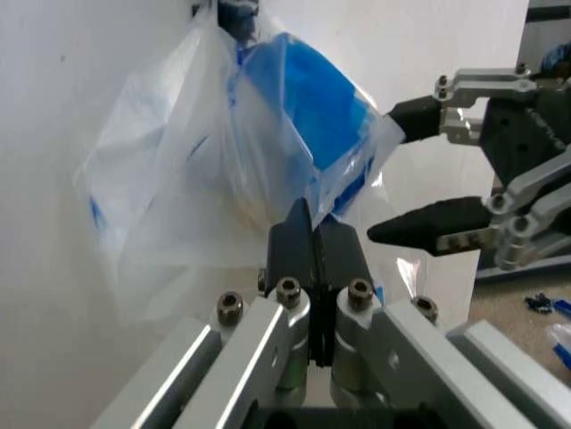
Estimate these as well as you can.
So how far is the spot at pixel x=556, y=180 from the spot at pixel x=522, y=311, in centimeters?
88.0 centimeters

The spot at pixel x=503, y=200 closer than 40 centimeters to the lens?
yes

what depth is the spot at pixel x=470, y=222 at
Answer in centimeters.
16.7 centimeters

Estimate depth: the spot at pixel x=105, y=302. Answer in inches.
10.5 inches

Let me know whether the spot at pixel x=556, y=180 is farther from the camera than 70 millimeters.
yes

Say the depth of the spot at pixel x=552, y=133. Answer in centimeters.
17.4 centimeters

